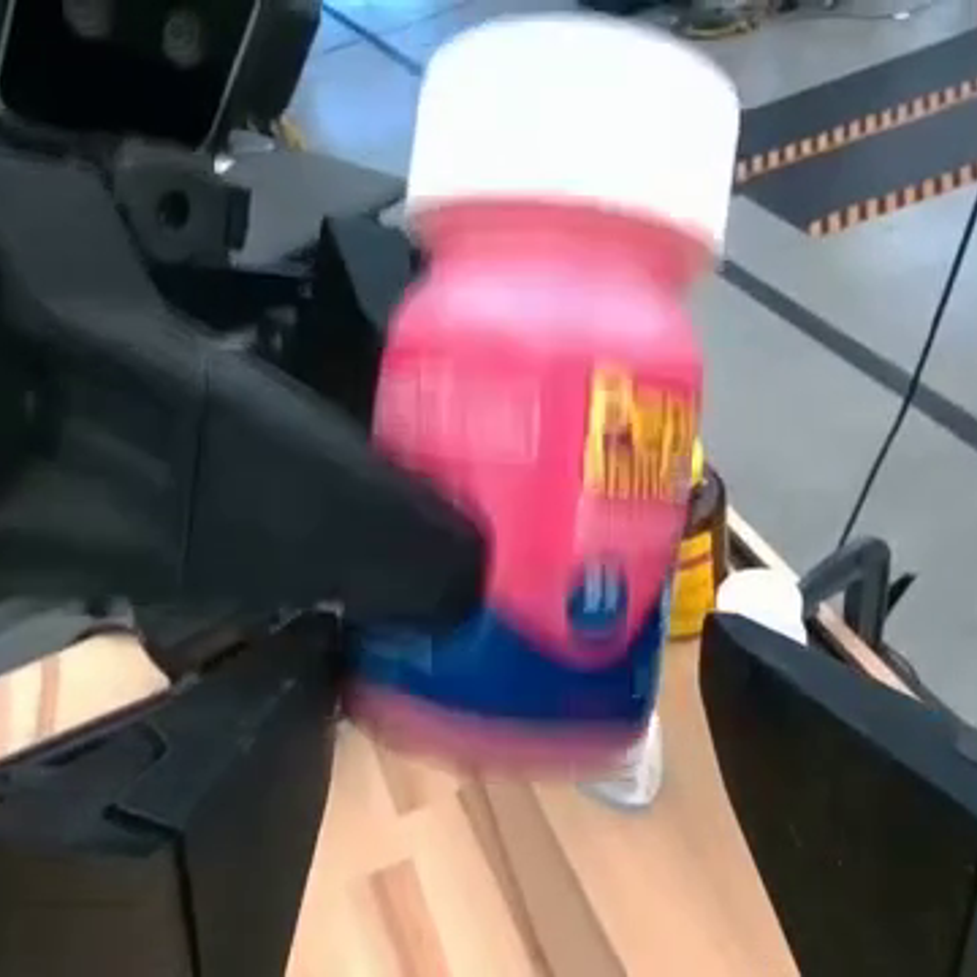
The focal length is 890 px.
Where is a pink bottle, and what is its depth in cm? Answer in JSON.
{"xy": [576, 147], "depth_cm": 9.9}
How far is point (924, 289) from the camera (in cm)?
234.3
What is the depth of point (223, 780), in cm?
6.6
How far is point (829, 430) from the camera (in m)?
2.027
